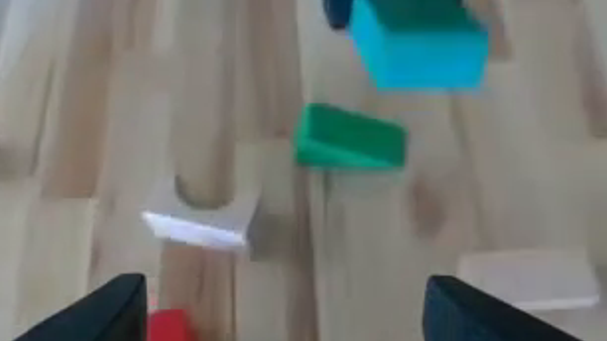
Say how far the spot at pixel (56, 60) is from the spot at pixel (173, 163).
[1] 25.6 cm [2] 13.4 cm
[2]

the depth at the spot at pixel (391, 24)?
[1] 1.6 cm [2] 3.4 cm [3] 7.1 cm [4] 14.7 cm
[4]

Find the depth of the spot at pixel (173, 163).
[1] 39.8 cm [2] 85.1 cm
[1]

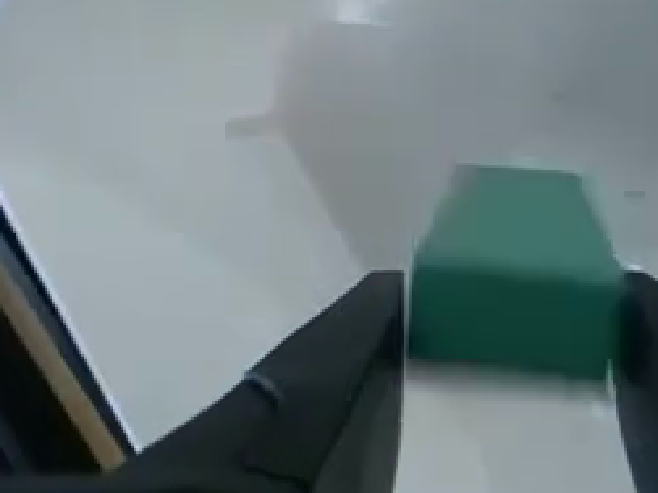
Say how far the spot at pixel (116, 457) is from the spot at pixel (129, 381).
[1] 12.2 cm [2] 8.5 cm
[1]

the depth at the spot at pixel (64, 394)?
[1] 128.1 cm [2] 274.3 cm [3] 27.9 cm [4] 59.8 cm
[3]

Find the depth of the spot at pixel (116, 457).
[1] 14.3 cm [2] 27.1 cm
[2]

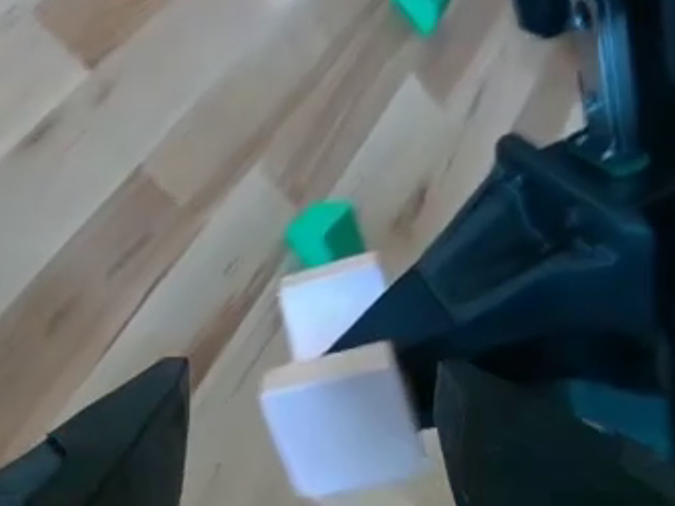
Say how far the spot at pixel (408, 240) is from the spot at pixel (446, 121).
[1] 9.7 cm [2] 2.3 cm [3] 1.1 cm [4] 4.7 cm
[1]

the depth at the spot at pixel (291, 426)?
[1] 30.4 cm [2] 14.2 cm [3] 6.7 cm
[2]

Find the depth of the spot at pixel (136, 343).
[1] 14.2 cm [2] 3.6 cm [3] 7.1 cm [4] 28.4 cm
[4]

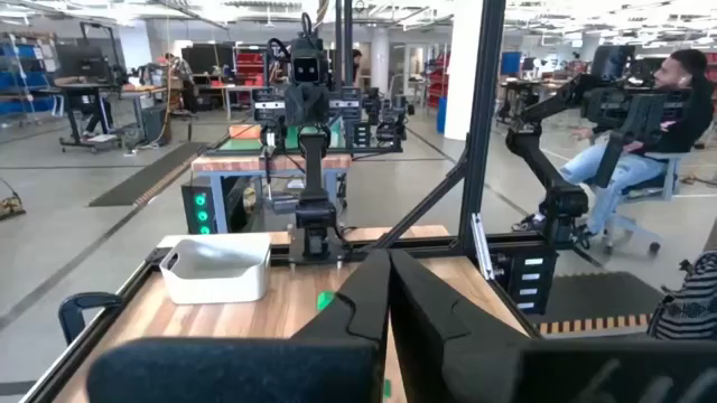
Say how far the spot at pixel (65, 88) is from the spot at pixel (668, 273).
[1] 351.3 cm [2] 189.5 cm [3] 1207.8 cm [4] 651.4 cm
[4]

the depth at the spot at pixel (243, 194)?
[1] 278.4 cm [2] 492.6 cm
[1]

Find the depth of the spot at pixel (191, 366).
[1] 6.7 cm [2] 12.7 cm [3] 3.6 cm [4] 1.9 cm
[3]

